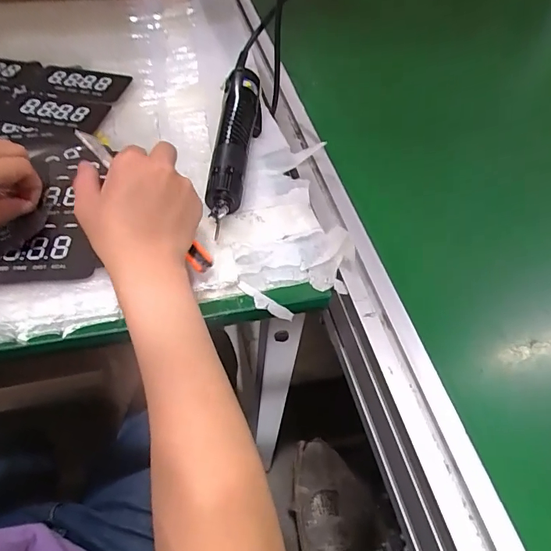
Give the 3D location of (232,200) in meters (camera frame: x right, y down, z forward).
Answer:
(-0.038, -0.066, 0.393)

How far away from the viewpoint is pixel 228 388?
0.295 m

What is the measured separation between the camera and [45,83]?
1.666 ft

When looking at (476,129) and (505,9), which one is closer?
(505,9)

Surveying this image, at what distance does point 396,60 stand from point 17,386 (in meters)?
1.058

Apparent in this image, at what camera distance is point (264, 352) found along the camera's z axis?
51.8cm

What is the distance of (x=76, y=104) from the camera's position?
48.0cm

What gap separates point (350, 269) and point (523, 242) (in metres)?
1.155

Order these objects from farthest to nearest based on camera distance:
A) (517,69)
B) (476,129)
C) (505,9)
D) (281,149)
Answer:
1. (476,129)
2. (517,69)
3. (505,9)
4. (281,149)

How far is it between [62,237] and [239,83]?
9.86 inches

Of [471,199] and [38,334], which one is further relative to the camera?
[471,199]

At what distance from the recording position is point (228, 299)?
0.362 metres

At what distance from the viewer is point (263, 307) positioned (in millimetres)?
358

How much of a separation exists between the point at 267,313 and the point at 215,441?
12.2cm

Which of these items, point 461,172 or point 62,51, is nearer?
point 62,51

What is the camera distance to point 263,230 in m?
0.409

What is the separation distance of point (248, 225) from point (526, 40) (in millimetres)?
846

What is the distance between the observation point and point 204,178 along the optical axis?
1.503 feet

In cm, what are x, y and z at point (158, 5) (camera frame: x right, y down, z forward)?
(-16.6, -38.3, 63.2)

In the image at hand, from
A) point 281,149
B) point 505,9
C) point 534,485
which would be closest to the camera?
point 281,149

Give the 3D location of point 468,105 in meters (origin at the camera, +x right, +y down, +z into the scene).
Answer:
(0.431, -0.379, 1.008)

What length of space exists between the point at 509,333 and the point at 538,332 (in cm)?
8.7

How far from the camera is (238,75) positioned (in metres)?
0.488
